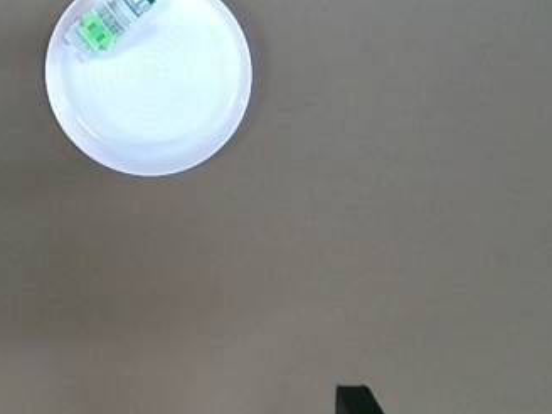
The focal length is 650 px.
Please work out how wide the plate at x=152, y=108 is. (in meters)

0.184 meters

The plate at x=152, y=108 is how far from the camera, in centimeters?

60.3 centimeters

